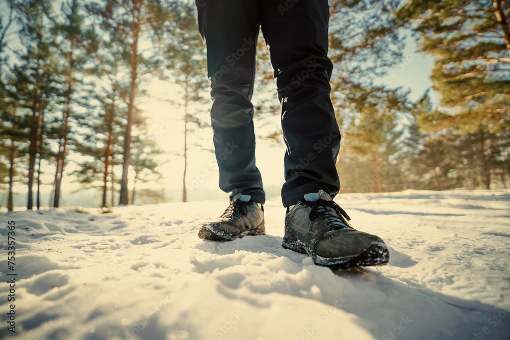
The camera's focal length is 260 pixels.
Q1. please estimate depth for the boot sole at <346, 261>
Give it in centimeters. Number only.
A1. 51.7

Q2. Give me the direct distance from the hiking boot at <330, 235> to the boot sole at <346, 261>. Give it in centimeters. Number only.
A2. 6.4

